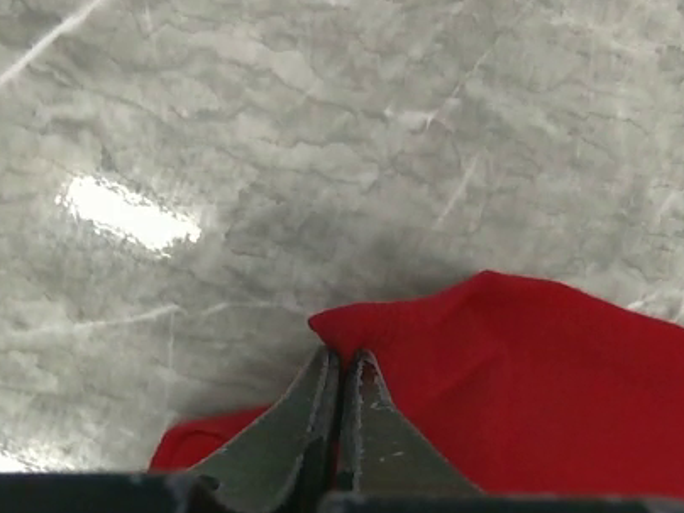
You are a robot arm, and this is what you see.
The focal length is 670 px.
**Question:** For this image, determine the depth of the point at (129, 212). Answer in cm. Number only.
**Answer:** 20.9

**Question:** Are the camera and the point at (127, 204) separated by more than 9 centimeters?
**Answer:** yes

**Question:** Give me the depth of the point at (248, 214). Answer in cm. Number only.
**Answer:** 21.6

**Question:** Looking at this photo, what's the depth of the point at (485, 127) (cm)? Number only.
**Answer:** 23.0

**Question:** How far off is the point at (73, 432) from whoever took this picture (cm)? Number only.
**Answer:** 20.6

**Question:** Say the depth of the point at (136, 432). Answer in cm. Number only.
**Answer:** 20.9

